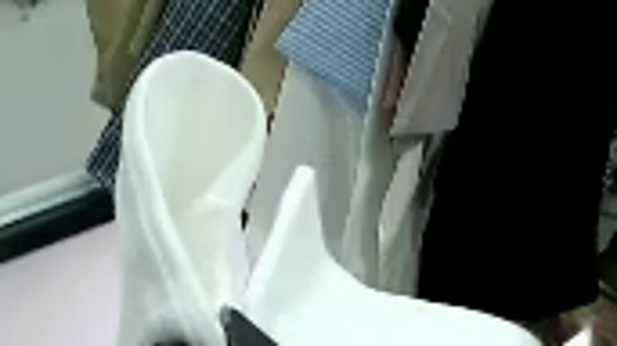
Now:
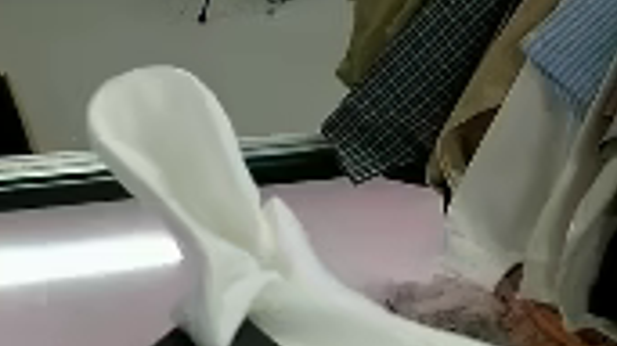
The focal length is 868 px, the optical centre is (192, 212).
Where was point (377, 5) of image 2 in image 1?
[115, 19]
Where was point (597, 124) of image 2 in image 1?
[379, 118]
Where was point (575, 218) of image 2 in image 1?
[382, 221]
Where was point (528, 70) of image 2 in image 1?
[293, 71]
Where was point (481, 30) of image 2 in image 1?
[232, 32]
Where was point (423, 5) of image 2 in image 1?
[163, 13]
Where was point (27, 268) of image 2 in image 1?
out of view
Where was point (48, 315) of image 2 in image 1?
out of view
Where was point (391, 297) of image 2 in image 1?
out of view
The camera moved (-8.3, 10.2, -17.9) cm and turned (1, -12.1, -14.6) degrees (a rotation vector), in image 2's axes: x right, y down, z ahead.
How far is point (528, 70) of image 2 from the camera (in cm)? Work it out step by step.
Same point in image 1: (293, 71)
Lens distortion: small
With the camera's turn undone = (293, 71) rotated by (-1, 12.1, 14.6) degrees = (517, 135)
Shift in y = 135 - 70 = 65 px
Pixels from centre = 135 - 212 = -77 px
Depth = (focal length · move down - pixels from centre · move ahead) / shift = (868 · 10.2 - (-77) · (-17.9)) / 65 = (8853.6 - 1378.3) / 65 = 7475.3 / 65 = 115.0 cm
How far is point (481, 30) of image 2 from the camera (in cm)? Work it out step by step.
Same point in image 1: (232, 32)
Lens distortion: small
With the camera's turn undone = (232, 32) rotated by (-1, 12.1, 14.6) degrees = (462, 81)
Shift in y = 81 - 30 = 51 px
Pixels from centre = 81 - 212 = -131 px
Depth = (focal length · move down - pixels from centre · move ahead) / shift = (868 · 10.2 - (-131) · (-17.9)) / 51 = (8853.6 - 2344.9) / 51 = 6508.7 / 51 = 127.6 cm
